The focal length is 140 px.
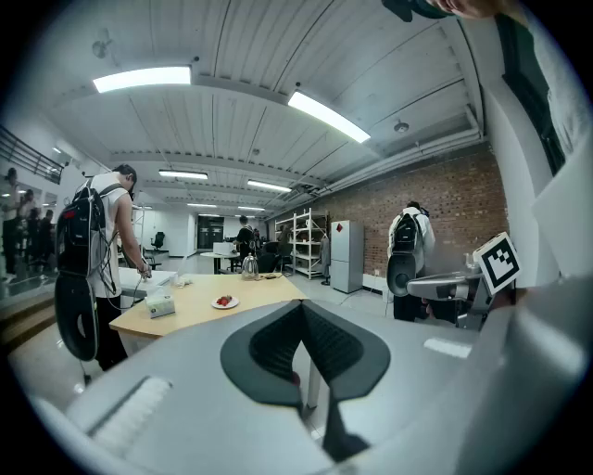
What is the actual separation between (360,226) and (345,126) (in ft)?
6.672

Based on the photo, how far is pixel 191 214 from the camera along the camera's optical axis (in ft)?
15.920

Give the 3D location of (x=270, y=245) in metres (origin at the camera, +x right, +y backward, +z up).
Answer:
(-0.317, -1.531, -0.132)

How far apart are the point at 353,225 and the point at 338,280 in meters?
1.191

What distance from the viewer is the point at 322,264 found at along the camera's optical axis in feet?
10.898

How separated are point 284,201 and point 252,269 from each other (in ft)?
14.145

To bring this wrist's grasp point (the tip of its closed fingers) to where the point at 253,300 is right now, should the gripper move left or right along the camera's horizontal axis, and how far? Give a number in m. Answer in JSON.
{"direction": "left", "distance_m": 0.278}

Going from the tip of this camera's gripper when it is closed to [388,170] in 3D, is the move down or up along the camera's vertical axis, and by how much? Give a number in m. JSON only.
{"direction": "up", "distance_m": 1.315}

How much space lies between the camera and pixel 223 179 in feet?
12.186

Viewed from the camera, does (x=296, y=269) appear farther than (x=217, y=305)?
Yes

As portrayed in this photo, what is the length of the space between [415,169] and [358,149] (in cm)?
116.8

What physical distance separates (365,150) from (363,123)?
739mm

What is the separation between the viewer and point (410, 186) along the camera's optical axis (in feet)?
6.956

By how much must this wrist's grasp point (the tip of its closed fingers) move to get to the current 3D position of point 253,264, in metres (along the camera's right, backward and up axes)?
(-0.406, -1.071, -0.224)

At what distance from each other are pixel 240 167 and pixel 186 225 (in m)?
4.054

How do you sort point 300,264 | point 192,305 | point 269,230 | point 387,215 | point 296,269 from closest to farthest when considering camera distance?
1. point 192,305
2. point 387,215
3. point 296,269
4. point 300,264
5. point 269,230

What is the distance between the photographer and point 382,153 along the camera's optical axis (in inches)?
91.40

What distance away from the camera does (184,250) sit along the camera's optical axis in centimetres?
476.8

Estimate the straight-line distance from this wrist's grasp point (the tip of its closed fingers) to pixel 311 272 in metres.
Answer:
3.858

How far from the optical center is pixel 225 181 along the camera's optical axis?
385.2 centimetres

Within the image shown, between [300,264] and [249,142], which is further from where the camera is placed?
[300,264]

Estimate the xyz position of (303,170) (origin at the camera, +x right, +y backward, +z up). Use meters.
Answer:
(0.125, -3.366, 1.611)

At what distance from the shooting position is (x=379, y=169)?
2394mm

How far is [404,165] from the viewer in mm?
2081

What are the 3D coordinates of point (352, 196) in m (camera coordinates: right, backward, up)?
(1.349, -3.294, 0.932)

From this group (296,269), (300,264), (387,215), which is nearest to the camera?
(387,215)

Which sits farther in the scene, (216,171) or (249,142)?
(216,171)
